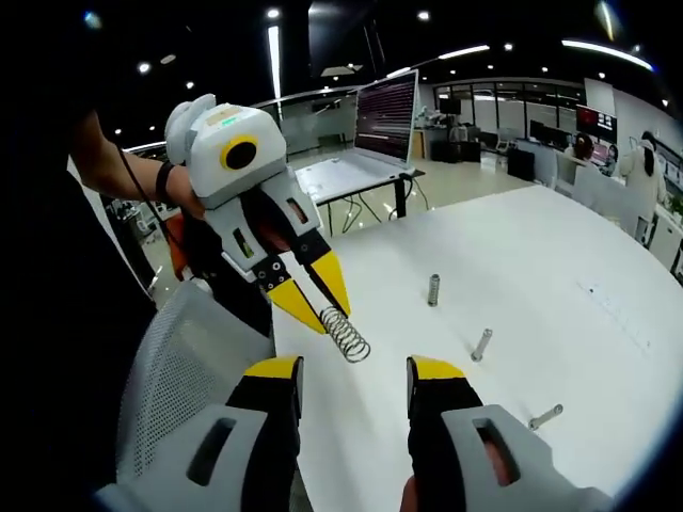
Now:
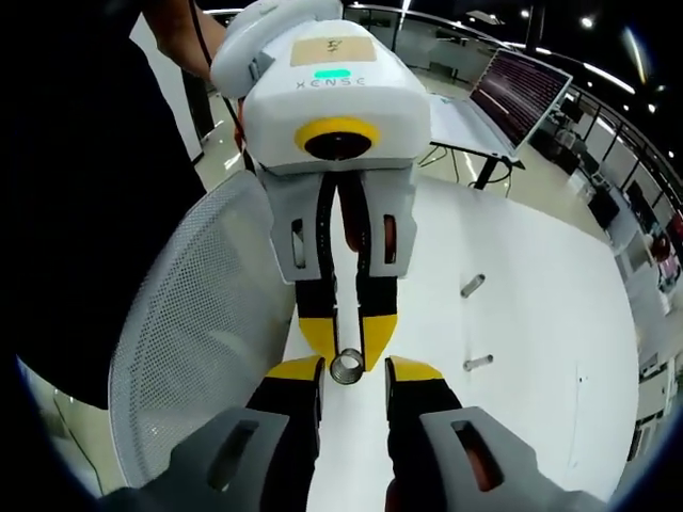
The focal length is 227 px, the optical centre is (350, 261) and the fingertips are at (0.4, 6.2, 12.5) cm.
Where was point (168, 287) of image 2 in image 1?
[148, 399]
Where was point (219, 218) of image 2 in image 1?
[176, 329]
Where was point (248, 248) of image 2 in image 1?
[212, 353]
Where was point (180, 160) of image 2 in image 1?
[131, 289]
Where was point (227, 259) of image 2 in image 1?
[198, 370]
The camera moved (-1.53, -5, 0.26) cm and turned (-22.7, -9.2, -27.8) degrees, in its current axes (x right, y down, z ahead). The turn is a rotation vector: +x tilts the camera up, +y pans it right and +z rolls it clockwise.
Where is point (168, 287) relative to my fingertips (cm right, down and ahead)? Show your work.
Match in image 1: (148, 399)
Lens distortion: too large to triangulate
Depth by eye ≈ 17.4 cm
Right of the camera ≈ -18.5 cm
Down from the camera ≈ 2.7 cm
Offset = (right, down, depth) - fingertips = (-18.5, 2.7, 17.4) - (0.4, 6.2, 12.5) = (-18.9, -3.5, 4.9) cm
Would closing now pinch that exact spot? no
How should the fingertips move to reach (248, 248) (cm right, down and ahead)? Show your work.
Match in image 1: (212, 353)
Lens distortion: too large to triangulate
Depth by eye ≈ 26.2 cm
Right of the camera ≈ -12.7 cm
Down from the camera ≈ -1.6 cm
Offset = (right, down, depth) - fingertips = (-12.7, -1.6, 26.2) - (0.4, 6.2, 12.5) = (-13.1, -7.8, 13.7) cm
Would closing now pinch that exact spot? no
